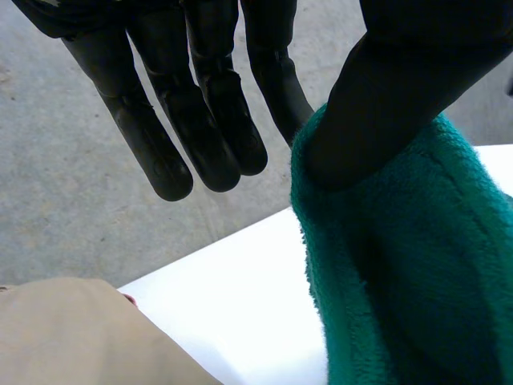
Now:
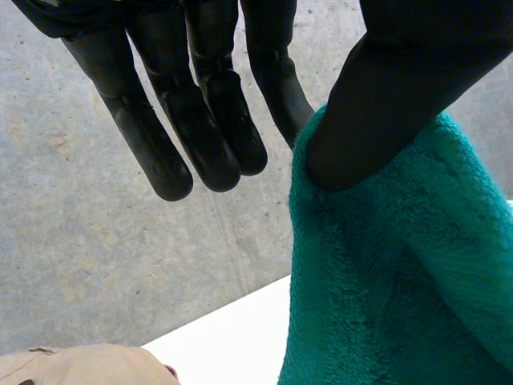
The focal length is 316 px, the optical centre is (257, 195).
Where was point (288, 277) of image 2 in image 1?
[257, 223]
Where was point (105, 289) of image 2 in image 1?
[67, 236]
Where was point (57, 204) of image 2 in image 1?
[6, 147]
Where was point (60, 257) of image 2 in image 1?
[15, 204]
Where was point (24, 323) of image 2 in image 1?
out of view
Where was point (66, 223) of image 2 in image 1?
[19, 167]
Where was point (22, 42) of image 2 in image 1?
out of view
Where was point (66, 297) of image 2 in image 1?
[25, 245]
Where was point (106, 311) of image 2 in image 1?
[70, 258]
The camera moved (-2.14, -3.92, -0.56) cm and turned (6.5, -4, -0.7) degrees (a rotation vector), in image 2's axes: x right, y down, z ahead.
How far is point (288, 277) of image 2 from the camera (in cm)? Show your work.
Same point in image 1: (257, 223)
Lens distortion: small
Without the rotation = (257, 223) rotated by (-6.5, 4, 0.7) degrees = (279, 260)
Parallax in y = 260 - 277 = -17 px
Pixels from centre = 260 - 195 = 65 px
Depth = (focal length * move down - pixels from centre * move ahead) / parallax = (316 * (-3.92) - 65 * (-0.56)) / (-17) = (-1238.72 - (-36.4)) / (-17) = -1202.32 / (-17) = 70.7 cm
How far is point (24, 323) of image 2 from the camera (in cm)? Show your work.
Same point in image 1: out of view, so can't triangulate
Estimated depth: about 52.6 cm
